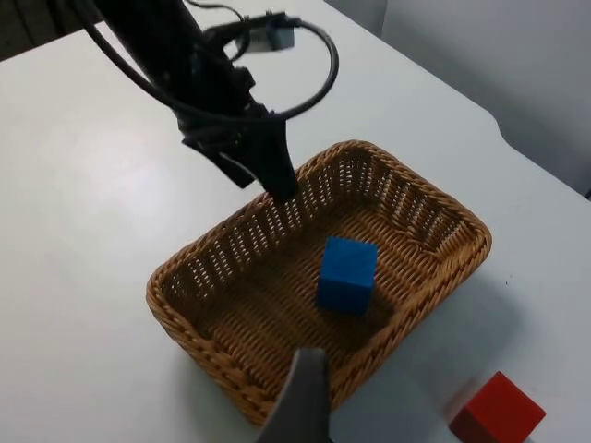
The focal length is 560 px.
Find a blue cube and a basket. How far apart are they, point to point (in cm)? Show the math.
Blue cube: at (349, 262), depth ≈ 52.0 cm
Basket: at (233, 297), depth ≈ 55.7 cm
Offset in the image plane ≈ 11.8 cm
Depth offset = 55.7 - 52.0 = 3.7 cm
Straight-line distance = √(offset in the image plane² + depth offset²) = √(11.8² + 3.7²) = 12.4 cm
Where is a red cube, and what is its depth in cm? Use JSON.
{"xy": [501, 414], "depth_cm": 45.8}
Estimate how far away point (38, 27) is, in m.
2.01
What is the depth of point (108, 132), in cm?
69.5
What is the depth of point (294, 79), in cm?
77.3
